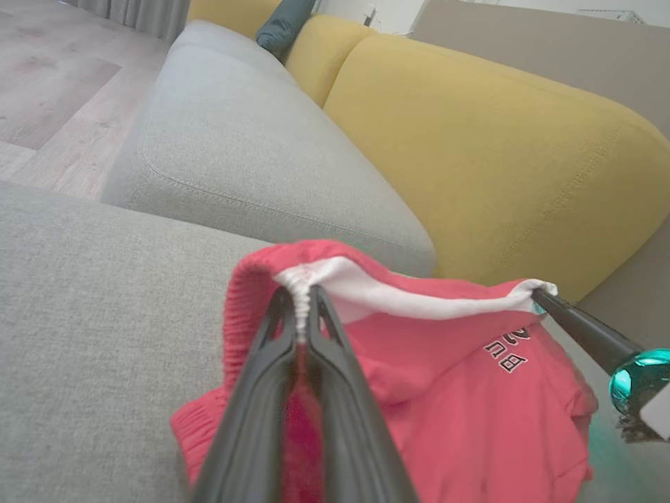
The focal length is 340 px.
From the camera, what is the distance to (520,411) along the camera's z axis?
0.212m

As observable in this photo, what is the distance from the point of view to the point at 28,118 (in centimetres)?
95.7

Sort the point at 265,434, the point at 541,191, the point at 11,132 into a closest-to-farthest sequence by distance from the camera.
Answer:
the point at 265,434 → the point at 541,191 → the point at 11,132

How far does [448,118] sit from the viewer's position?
79.2 centimetres

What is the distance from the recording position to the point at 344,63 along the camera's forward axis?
1.394 metres

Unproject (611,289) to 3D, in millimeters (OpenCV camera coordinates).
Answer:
(553, 77, 722)

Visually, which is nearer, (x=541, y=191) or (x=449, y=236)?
(x=541, y=191)

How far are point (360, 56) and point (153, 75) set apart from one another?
1395 mm

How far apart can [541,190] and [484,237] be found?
117 mm

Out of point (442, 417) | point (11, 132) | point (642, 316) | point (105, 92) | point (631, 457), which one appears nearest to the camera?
point (442, 417)

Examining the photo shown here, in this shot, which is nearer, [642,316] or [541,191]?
[541,191]

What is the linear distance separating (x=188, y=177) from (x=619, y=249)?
2.458 feet

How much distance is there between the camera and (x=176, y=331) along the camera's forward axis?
184 millimetres

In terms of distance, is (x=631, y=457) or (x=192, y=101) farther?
(x=192, y=101)

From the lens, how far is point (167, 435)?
0.451 feet

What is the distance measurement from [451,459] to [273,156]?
1.589 ft

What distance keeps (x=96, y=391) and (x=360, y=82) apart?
1263mm

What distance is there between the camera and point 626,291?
0.701m

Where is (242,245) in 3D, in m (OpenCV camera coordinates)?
(-0.085, -0.006, 0.308)

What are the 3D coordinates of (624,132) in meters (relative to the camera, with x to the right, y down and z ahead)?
(0.428, -0.176, 0.538)

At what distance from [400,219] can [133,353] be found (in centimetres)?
53.6

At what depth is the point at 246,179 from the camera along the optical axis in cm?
47.4

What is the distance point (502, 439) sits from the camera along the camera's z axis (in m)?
0.190
